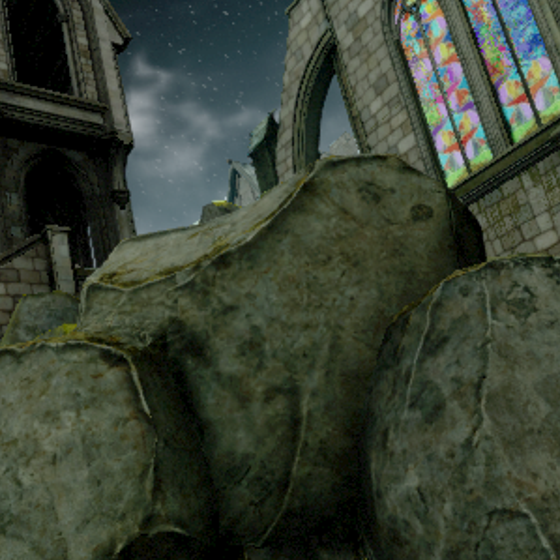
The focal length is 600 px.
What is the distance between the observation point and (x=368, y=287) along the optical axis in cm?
295

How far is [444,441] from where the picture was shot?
7.49 feet

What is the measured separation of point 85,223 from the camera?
74.0 feet

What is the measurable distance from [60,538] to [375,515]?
125 cm

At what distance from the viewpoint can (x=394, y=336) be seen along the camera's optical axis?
9.13ft

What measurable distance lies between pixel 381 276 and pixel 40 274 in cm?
1378

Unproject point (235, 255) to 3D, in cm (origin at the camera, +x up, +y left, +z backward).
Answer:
(11, 19, -299)

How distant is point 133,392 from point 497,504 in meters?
1.55

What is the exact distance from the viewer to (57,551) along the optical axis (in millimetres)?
2397

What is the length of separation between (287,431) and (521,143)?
12.6 meters

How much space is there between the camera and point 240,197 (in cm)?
6218

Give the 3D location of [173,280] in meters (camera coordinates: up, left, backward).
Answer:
(-0.01, 0.49, -3.00)

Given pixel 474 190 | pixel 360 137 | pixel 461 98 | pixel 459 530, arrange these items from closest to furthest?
pixel 459 530, pixel 474 190, pixel 360 137, pixel 461 98

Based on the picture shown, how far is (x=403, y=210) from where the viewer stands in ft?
10.1

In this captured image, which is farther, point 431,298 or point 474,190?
point 474,190

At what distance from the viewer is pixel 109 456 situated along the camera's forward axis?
2.51m

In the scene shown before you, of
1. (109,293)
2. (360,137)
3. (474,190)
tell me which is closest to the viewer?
(109,293)

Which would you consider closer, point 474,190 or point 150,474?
point 150,474

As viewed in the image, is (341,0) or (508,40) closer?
(508,40)

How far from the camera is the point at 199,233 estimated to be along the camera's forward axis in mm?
3309

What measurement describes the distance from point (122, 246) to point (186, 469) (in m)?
1.37

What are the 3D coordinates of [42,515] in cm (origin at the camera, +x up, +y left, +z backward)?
(-94, 91, -246)

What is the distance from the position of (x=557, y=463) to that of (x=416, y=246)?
1314 mm
